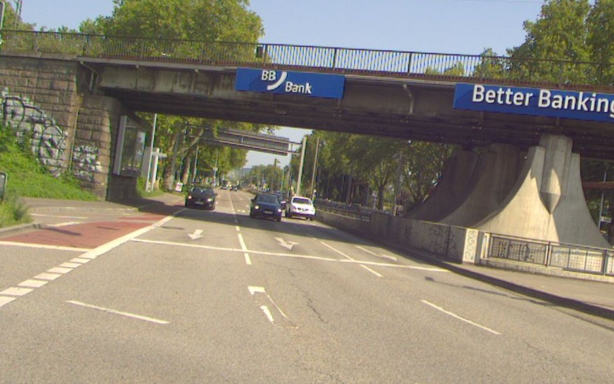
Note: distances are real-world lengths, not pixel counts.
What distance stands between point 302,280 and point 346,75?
14221 millimetres

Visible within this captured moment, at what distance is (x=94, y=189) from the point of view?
1261 inches

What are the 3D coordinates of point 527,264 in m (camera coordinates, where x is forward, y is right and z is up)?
(18.82, 6.71, -2.12)

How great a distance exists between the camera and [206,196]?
43.4 m

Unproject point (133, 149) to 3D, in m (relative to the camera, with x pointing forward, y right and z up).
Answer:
(37.02, -9.09, 2.14)

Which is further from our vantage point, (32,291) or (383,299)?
(383,299)

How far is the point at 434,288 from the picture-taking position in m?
14.1

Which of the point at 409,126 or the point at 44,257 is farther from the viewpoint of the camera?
the point at 409,126

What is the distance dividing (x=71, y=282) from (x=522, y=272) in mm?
13224

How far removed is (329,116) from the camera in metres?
29.2

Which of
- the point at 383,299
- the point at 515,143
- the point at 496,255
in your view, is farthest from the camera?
the point at 515,143

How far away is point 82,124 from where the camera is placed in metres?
32.6

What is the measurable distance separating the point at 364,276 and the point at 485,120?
38.3ft

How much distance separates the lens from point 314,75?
2625 centimetres

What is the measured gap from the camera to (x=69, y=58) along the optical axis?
32.5 m

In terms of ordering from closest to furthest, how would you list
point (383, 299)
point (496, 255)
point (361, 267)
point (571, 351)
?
1. point (571, 351)
2. point (383, 299)
3. point (361, 267)
4. point (496, 255)

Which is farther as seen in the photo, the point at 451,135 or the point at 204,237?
the point at 451,135

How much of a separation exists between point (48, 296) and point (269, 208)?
1207 inches

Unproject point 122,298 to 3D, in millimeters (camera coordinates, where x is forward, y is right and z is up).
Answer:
(8691, -2294, -1312)

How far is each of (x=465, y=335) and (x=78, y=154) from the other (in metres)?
27.3

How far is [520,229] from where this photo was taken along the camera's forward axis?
22.2 meters

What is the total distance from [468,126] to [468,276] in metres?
9.82

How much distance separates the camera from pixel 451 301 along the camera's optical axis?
12144 millimetres
